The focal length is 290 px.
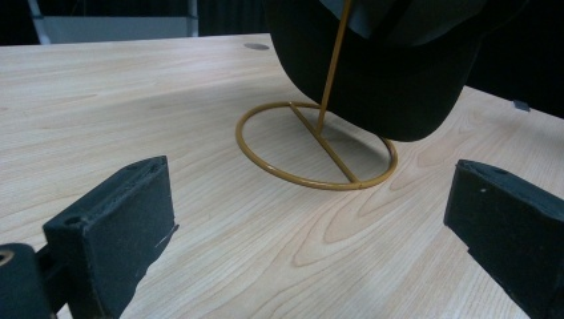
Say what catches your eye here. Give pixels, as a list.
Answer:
- thin golden wire stand [313,150]

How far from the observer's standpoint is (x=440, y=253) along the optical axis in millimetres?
190

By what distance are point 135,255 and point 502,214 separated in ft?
0.295

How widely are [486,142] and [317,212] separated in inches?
10.61

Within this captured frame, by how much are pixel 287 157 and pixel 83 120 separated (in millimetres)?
190

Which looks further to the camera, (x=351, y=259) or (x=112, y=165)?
(x=112, y=165)

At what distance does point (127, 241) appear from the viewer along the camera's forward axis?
66 millimetres

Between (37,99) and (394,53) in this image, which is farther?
(37,99)

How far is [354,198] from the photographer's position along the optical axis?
22.4 centimetres

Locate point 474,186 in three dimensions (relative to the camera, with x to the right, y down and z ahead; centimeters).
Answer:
(5.2, 0.7, 7.8)

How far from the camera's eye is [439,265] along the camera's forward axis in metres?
0.182

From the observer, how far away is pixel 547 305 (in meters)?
0.061

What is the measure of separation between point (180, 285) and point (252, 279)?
3.7 centimetres

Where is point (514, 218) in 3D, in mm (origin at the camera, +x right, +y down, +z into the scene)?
(54, 14, 67)

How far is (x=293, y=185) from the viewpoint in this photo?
0.227 meters

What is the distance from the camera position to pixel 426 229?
20.7cm

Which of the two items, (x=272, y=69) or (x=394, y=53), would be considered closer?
(x=394, y=53)

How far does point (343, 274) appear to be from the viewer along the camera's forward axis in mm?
167
